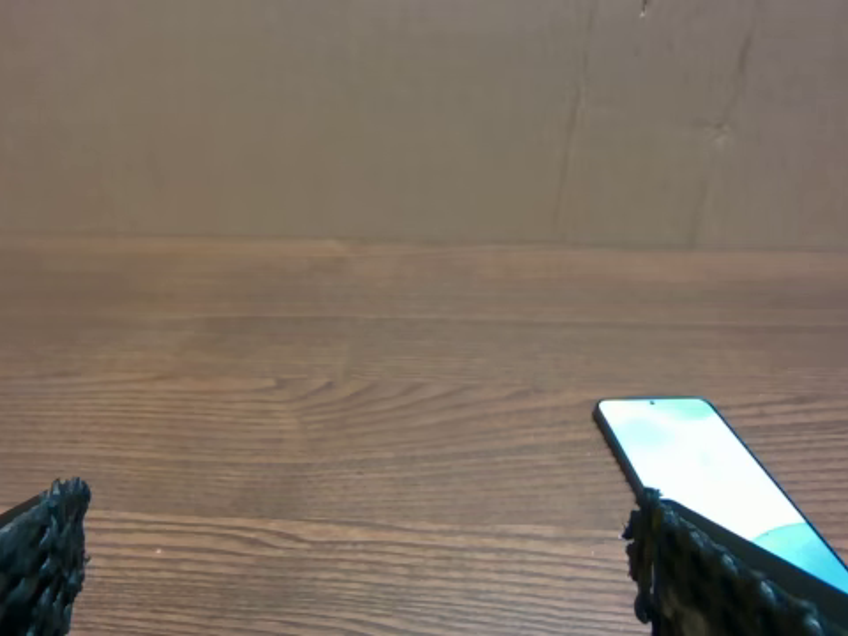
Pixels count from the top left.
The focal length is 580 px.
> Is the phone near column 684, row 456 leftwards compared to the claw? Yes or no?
No.
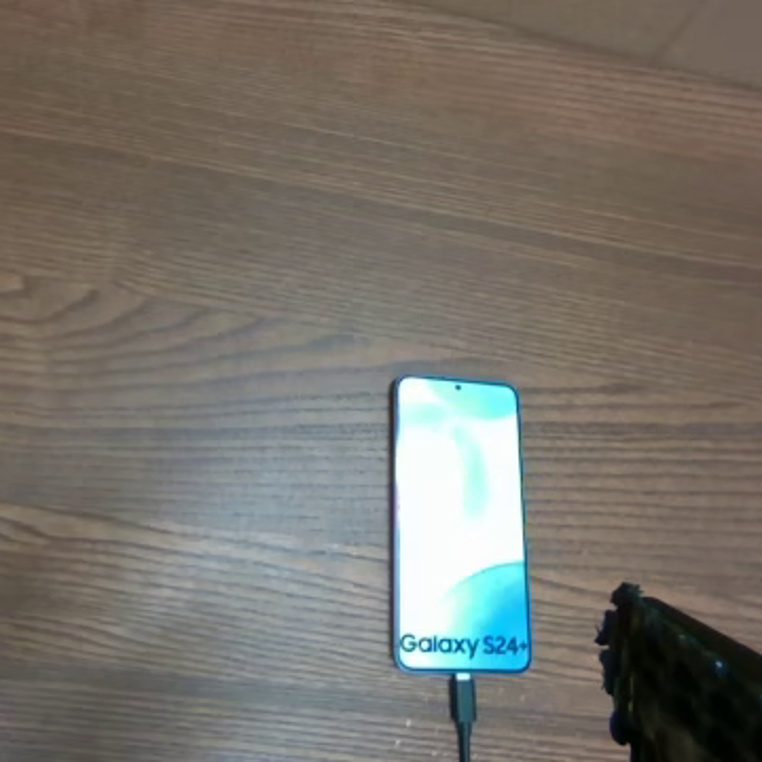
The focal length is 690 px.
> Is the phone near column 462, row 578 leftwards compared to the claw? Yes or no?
No.
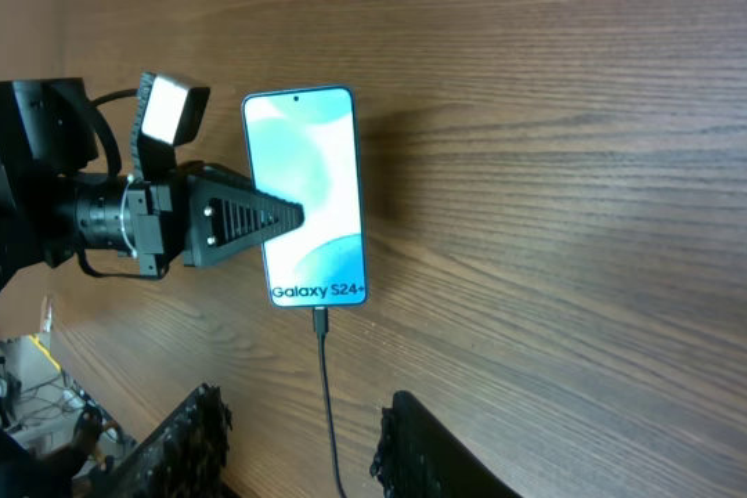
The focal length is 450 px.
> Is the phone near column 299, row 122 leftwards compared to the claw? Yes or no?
Yes.
